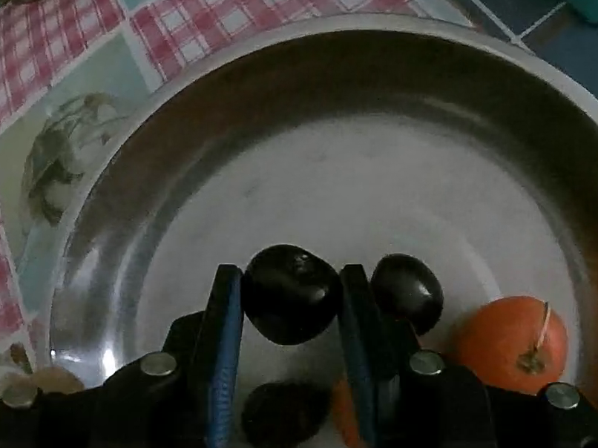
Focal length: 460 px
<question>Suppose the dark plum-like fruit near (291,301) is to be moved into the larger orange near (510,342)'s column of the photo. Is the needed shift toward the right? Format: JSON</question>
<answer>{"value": "yes"}</answer>
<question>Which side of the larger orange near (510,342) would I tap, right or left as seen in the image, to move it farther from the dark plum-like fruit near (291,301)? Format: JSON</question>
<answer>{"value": "left"}</answer>
